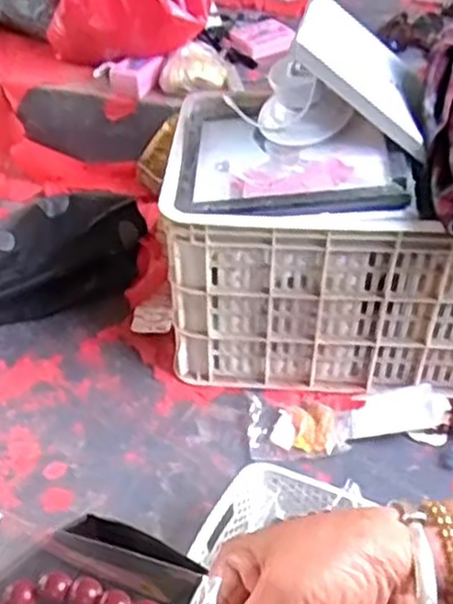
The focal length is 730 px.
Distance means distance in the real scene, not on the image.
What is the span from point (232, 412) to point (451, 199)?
419mm

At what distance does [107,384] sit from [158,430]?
0.130 meters

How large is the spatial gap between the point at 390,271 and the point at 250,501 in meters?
0.342

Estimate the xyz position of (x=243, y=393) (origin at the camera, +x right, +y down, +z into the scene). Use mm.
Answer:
(24, 135, 1080)

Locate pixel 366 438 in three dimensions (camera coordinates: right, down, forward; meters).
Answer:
(0.193, 0.191, 1.021)

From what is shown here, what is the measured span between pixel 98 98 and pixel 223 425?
0.797 m

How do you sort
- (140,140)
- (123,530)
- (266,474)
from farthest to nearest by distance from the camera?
(140,140)
(266,474)
(123,530)

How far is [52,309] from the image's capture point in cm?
124.3

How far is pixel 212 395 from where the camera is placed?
42.56 inches

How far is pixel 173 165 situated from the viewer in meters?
1.051

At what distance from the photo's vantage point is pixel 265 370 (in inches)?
42.93

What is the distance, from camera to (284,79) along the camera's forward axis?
0.999 meters

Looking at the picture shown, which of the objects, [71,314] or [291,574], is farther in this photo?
[71,314]

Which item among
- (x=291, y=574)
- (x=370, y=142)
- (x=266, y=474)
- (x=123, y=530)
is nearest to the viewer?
(x=291, y=574)

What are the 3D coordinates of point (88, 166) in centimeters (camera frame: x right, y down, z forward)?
(-30.0, -29.2, 159.2)

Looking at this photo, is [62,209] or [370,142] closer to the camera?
[370,142]

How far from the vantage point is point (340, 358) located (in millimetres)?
1060

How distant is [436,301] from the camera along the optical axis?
0.974m

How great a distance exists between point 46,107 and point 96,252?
474 millimetres

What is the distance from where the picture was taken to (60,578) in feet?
1.022

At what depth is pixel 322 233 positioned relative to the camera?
0.905 metres

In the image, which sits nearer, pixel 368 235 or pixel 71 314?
pixel 368 235

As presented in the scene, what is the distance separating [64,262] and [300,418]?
0.481 m
